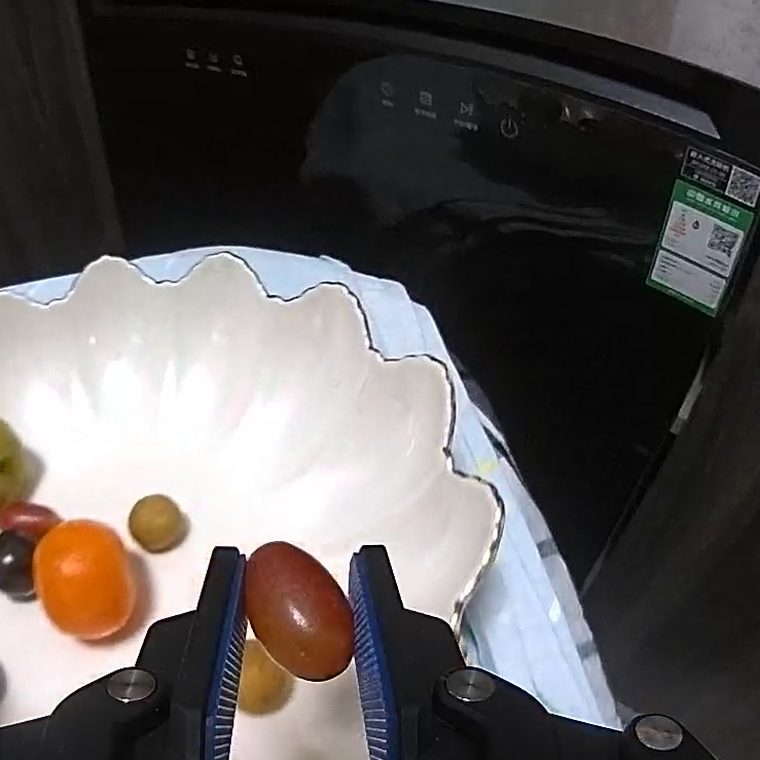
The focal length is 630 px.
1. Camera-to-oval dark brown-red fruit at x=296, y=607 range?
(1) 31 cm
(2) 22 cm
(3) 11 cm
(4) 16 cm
3
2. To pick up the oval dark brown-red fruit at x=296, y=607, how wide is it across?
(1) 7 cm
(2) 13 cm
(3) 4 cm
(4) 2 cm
4
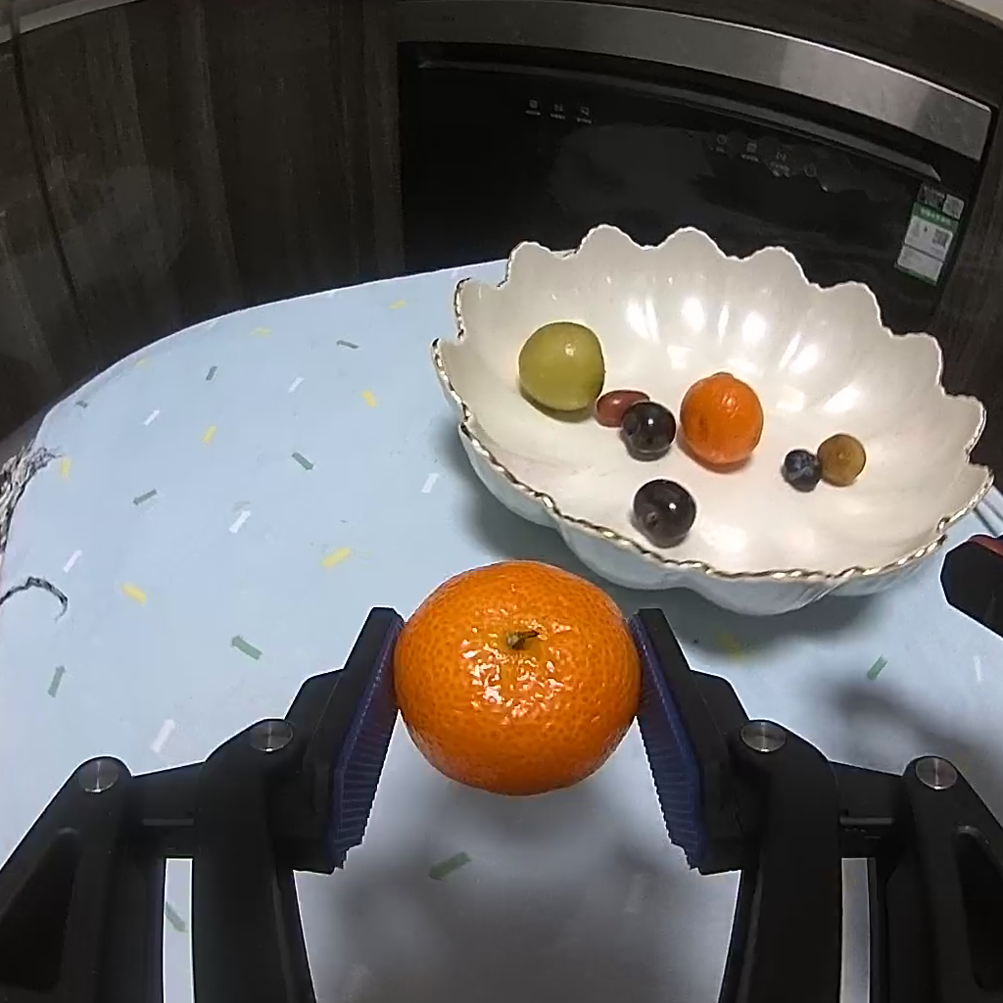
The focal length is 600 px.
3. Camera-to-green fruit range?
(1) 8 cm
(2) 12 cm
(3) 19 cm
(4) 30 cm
4
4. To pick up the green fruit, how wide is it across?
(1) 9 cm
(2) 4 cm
2
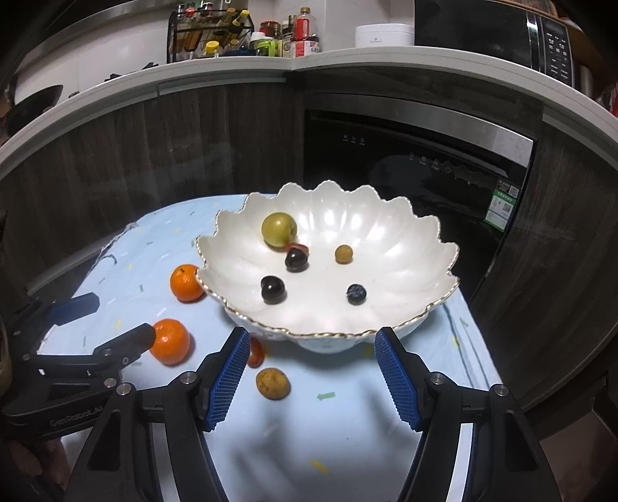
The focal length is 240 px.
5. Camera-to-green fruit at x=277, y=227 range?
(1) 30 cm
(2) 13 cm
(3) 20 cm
1
